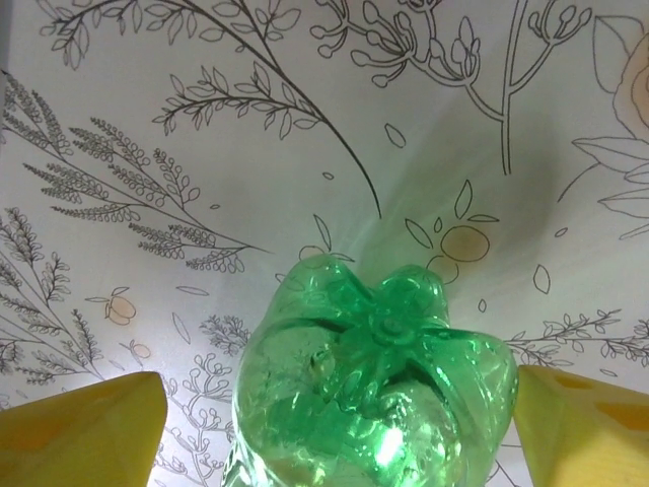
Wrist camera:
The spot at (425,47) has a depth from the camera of 9 centimetres.
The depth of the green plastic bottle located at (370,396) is 8 centimetres.
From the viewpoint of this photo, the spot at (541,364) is 12 centimetres away.
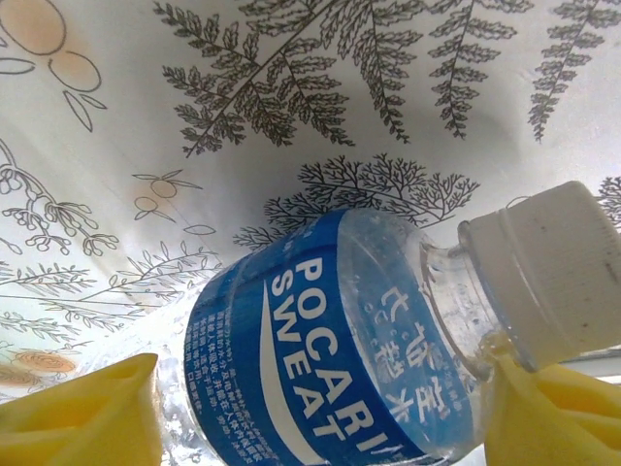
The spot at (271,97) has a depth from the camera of 8 centimetres.
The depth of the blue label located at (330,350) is 7 centimetres.
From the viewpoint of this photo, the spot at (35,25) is 7 centimetres away.
